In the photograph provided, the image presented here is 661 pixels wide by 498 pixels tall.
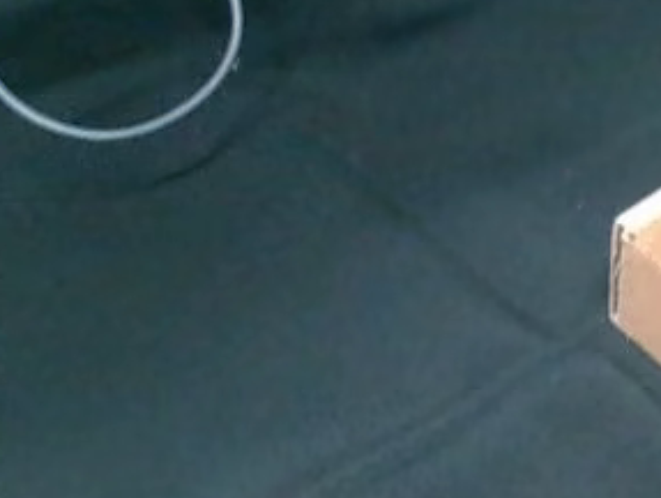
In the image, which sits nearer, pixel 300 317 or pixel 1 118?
pixel 300 317

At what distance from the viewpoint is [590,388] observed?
237 mm

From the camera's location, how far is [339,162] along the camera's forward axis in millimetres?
315

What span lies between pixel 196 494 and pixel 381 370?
2.36 inches

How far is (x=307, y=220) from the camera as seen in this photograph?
0.982ft

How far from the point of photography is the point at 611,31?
342 mm

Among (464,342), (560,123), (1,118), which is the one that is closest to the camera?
(464,342)

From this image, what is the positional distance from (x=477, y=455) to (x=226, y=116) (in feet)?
0.55

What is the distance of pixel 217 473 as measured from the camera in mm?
241

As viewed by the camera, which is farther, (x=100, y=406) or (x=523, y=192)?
(x=523, y=192)

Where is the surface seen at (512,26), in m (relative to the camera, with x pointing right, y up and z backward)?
(0.070, 0.084, -0.352)

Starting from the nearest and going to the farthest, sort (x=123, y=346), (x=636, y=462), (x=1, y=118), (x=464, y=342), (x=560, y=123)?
(x=636, y=462), (x=464, y=342), (x=123, y=346), (x=560, y=123), (x=1, y=118)

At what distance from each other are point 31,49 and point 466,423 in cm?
24.8

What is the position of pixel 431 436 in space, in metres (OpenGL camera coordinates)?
(0.027, -0.050, -0.236)

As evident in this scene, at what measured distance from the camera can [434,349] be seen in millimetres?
255

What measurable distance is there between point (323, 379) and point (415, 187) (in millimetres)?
79

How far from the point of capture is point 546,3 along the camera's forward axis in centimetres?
35.9

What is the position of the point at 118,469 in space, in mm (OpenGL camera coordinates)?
(-57, -60, -248)

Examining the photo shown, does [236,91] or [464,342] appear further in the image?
[236,91]

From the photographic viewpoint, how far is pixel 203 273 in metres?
0.29

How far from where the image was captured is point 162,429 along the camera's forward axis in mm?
254

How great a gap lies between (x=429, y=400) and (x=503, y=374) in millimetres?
22

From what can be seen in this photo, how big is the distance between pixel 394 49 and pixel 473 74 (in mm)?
35
